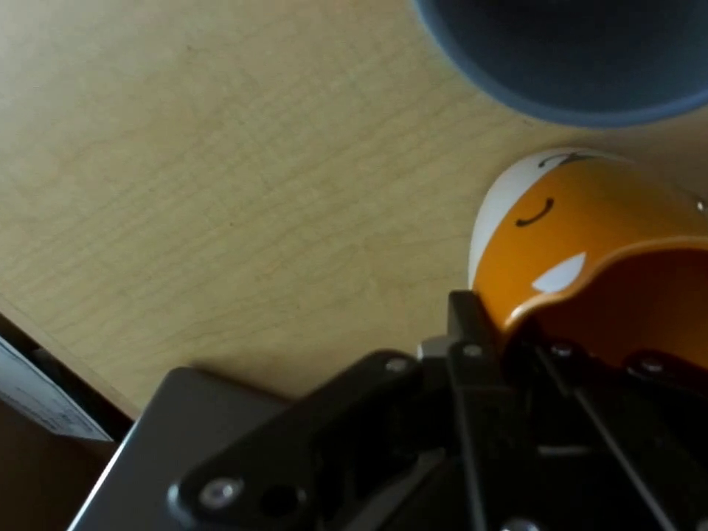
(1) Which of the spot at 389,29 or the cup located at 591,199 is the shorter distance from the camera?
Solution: cup located at 591,199
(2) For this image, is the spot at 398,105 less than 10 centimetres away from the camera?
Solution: no
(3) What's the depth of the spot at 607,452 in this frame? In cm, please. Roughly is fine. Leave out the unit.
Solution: 9
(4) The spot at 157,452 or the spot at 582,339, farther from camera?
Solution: spot at 157,452
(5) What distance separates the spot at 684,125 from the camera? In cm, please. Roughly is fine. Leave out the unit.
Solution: 20
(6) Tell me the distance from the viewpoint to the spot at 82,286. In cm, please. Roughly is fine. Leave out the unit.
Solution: 28
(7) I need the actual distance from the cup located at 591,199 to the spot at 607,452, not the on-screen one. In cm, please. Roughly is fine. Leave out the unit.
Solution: 8
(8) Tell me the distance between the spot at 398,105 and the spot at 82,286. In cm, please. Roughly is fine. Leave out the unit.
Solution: 19
